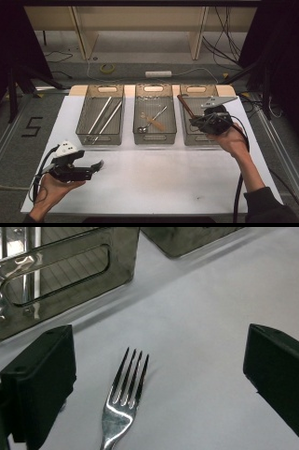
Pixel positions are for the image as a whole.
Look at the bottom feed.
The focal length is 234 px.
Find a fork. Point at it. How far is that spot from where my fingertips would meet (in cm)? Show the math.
Where the fingertips would meet: pixel (161, 337), depth ~ 11.4 cm
Fork: pixel (126, 400), depth ~ 17.6 cm
Forward = object depth - fingertip depth = 17.6 - 11.4 = 6.2 cm
Right of the fingertips ~ -2.1 cm
Down from the fingertips ~ 5.2 cm
Straight-line distance = sqrt(forward**2 + right**2 + down**2) = sqrt(6.2**2 + (-2.1)**2 + 5.2**2) = 8.4 cm
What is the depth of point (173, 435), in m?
0.166
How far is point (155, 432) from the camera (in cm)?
16.6
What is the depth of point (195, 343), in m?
0.210
